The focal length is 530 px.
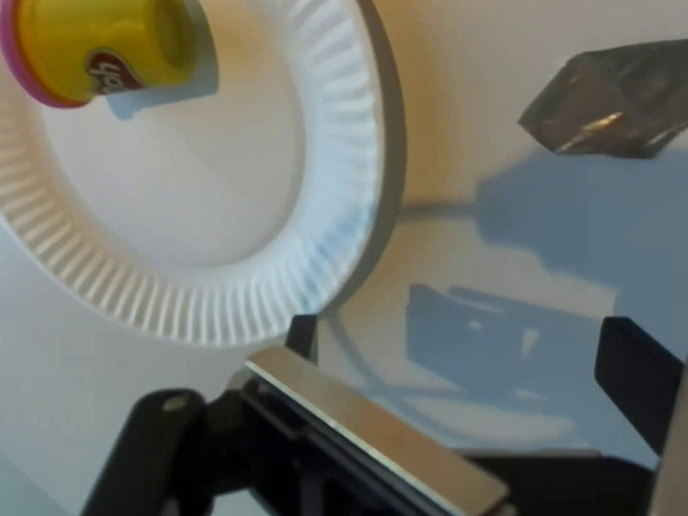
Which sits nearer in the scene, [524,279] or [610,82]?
[610,82]

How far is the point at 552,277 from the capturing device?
0.714ft

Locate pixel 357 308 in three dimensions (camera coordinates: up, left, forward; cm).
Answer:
(-2.5, -0.7, 25.9)

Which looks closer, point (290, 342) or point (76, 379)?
point (290, 342)

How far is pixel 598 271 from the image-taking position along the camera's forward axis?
21.0 centimetres

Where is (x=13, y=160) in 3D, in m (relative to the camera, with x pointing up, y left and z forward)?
(0.049, 0.168, 0.273)

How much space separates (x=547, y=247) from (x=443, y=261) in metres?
0.04

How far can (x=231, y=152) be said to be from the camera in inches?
9.48

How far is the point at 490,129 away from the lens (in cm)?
20.0

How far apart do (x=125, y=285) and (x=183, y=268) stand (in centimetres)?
3.5

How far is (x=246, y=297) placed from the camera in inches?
10.31

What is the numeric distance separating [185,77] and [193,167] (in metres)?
0.05

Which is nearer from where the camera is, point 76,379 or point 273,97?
point 273,97

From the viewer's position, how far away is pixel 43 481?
0.44 metres

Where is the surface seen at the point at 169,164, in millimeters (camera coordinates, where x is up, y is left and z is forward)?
(45, 84, 255)

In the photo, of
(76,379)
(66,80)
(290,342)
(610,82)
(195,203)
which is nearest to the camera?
(290,342)

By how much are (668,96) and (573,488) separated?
15.0cm

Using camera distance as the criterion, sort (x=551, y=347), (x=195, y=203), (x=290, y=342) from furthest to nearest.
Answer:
(x=195, y=203) > (x=551, y=347) > (x=290, y=342)

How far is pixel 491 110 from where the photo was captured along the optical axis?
19.7 cm

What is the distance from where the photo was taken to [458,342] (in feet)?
0.81

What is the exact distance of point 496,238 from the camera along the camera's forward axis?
0.717 ft

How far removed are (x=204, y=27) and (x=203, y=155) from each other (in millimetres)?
55

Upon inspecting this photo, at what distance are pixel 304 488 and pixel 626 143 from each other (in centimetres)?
16.3
